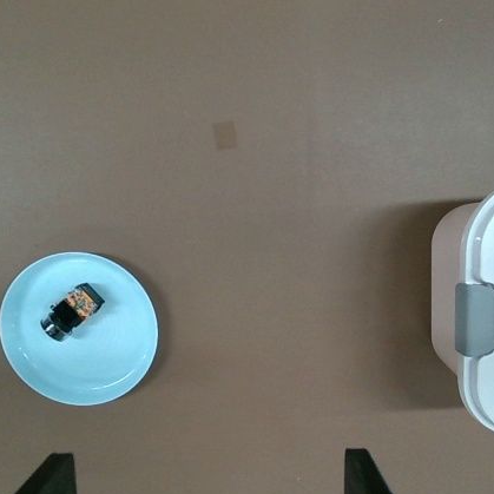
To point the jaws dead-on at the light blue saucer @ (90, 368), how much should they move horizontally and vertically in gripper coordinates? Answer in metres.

0.176m to the left / 0.071m down

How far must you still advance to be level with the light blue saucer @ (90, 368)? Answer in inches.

15.3in

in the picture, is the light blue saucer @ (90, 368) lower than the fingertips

no

